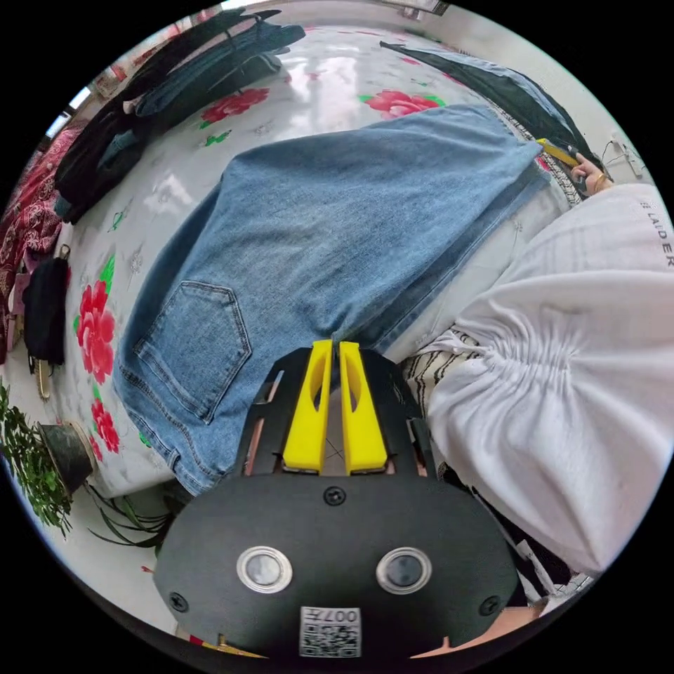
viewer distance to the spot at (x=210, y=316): 165 mm.
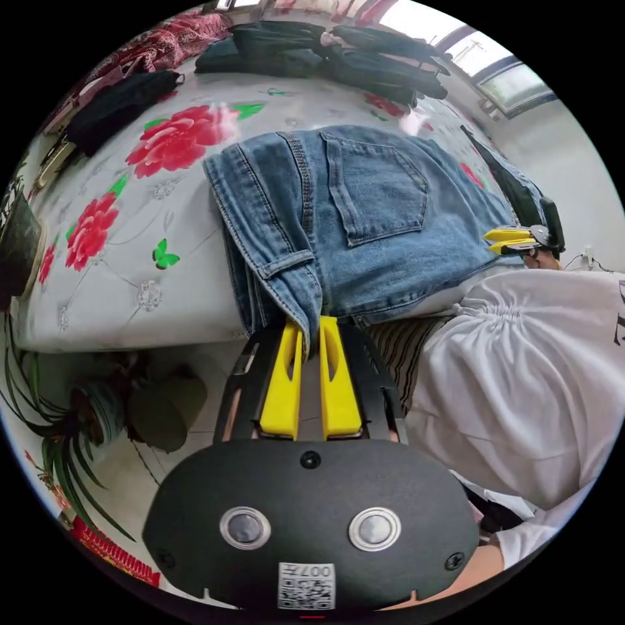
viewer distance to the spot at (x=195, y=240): 138 mm.
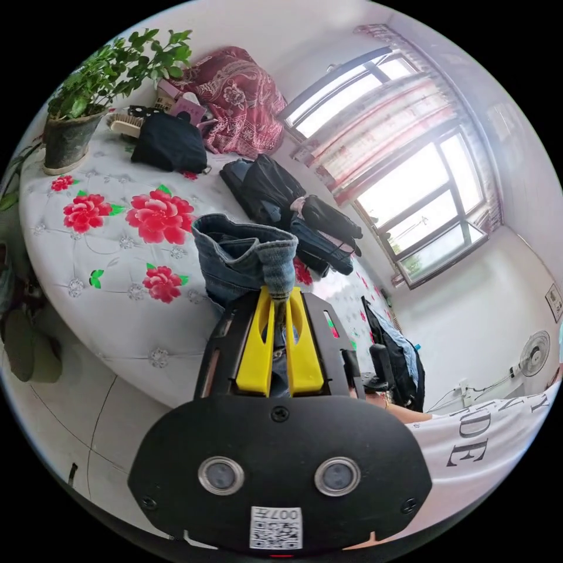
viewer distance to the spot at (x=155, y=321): 195 mm.
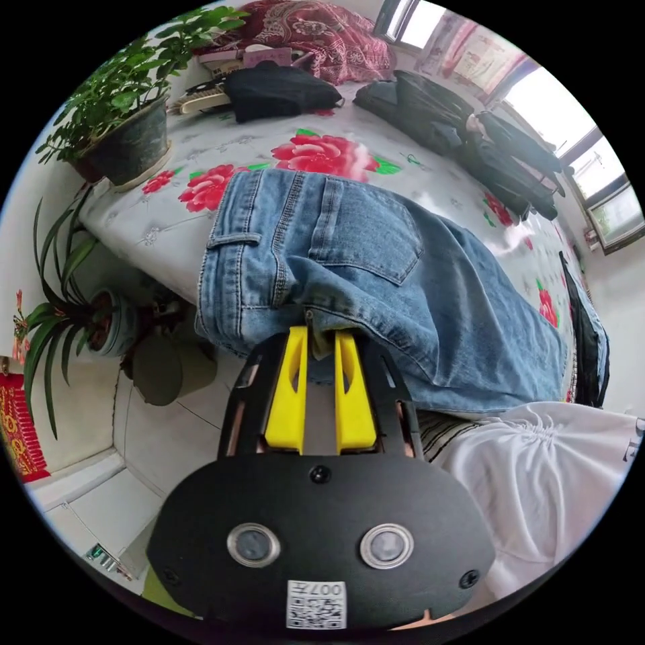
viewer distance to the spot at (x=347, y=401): 75 mm.
